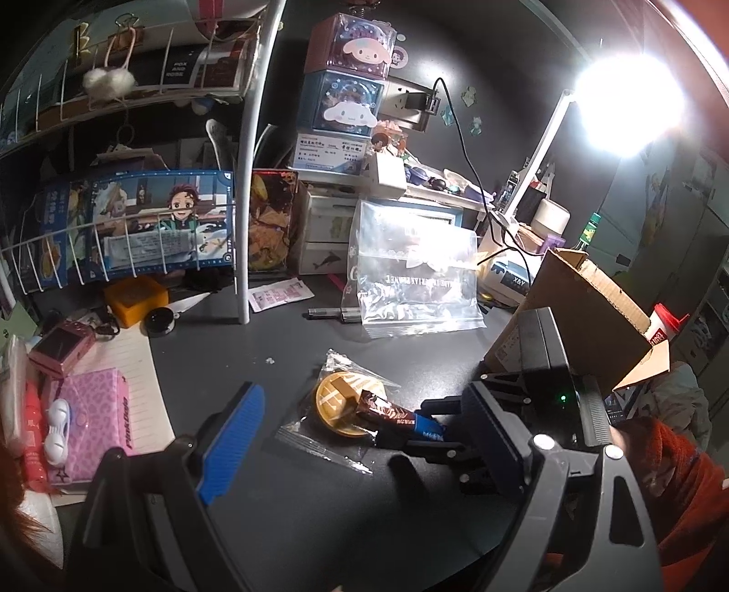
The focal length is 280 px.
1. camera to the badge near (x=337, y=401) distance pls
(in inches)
Its depth is about 9.8 inches.
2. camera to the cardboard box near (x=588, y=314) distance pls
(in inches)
Its depth is about 8.2 inches.
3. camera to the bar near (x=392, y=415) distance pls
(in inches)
Its depth is about 9.2 inches.
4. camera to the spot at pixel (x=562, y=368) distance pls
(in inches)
Its depth is about 5.0 inches.
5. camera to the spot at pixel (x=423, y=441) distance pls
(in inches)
Its depth is about 8.8 inches.
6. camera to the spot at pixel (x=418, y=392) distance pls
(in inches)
Its depth is about 11.7 inches.
